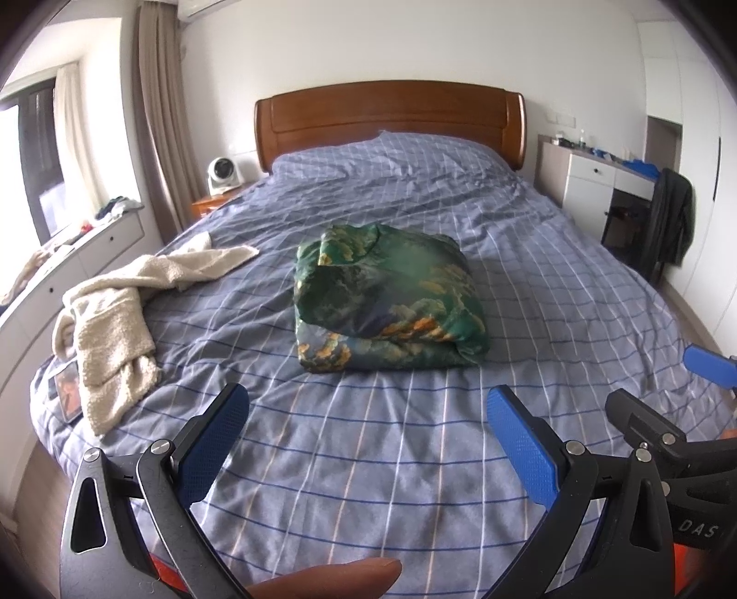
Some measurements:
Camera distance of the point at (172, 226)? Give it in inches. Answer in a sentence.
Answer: The z-distance from the camera to the point at (172, 226) is 69.1in.
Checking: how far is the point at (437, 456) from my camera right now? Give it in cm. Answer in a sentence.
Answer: The z-distance from the camera to the point at (437, 456) is 28.0cm.
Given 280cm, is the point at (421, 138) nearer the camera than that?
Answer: Yes.
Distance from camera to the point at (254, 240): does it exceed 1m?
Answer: No.
